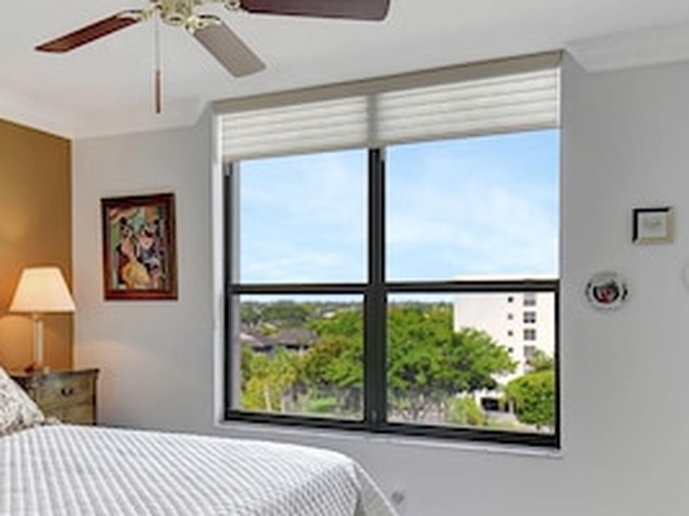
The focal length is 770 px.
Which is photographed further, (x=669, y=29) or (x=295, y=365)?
(x=295, y=365)

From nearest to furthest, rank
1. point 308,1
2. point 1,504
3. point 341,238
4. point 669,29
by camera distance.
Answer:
point 1,504, point 308,1, point 669,29, point 341,238

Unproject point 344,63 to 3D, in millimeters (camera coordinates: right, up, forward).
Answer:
(-24, 919, 3943)

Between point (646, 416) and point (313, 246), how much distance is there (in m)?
1.88

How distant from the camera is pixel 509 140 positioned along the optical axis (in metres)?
3.97

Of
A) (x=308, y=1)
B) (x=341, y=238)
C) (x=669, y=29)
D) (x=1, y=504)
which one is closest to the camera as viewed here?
(x=1, y=504)

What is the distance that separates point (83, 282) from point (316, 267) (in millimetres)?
1529

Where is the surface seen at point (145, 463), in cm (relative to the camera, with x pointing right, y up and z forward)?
(-68, -69, 247)

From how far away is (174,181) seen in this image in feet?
14.8

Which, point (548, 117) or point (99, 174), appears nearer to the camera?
point (548, 117)

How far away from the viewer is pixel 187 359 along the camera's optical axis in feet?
14.4

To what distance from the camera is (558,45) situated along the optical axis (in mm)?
3731

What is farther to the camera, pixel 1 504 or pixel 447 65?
pixel 447 65

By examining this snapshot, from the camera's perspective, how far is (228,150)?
4418mm

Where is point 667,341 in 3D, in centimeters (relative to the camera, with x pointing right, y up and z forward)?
(139, -39, 353)

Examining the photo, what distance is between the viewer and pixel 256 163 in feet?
14.7

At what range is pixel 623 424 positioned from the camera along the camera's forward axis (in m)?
3.56

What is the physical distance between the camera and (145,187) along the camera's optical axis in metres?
4.59

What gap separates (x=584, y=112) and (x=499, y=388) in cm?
133

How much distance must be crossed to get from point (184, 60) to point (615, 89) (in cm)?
197

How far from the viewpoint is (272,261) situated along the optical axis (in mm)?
4405

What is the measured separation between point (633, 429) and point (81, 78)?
317 cm

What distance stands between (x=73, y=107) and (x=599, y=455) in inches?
134
